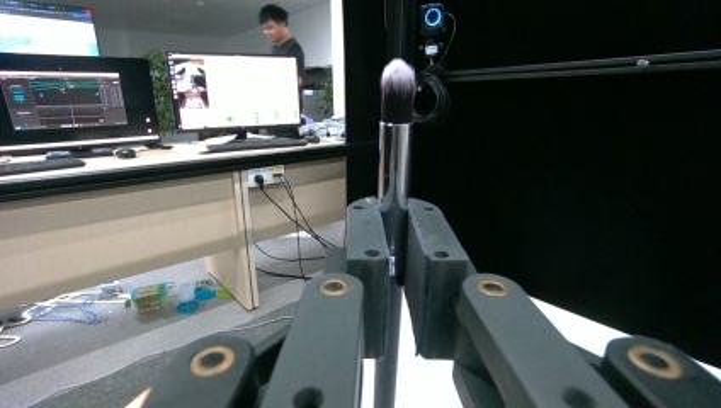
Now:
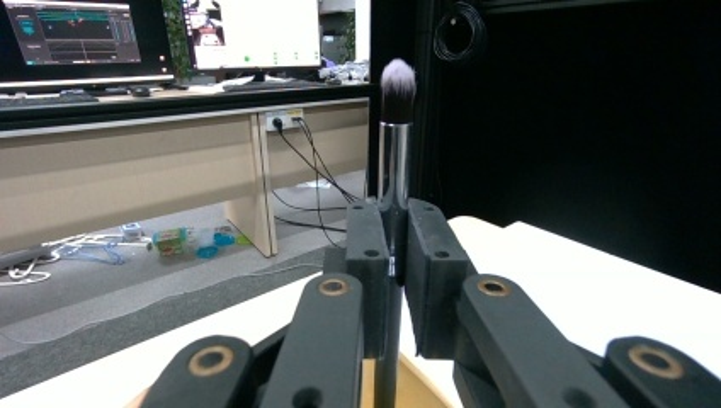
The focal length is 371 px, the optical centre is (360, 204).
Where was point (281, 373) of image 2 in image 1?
on the gripper
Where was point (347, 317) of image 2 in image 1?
on the gripper
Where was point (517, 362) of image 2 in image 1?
on the gripper
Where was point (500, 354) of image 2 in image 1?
on the gripper
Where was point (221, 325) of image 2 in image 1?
hidden
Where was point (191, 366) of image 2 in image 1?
on the gripper
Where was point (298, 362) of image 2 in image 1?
on the gripper
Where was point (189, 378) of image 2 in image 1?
on the gripper
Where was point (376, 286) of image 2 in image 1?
on the gripper
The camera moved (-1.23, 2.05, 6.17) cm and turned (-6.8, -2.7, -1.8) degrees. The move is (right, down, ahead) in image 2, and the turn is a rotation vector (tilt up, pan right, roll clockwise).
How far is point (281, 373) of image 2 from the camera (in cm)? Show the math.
In image 1: it moves with the camera, so can't triangulate
Depth ≈ 5.5 cm
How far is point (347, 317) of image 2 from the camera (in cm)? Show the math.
In image 1: it moves with the camera, so can't triangulate
Depth ≈ 6.7 cm
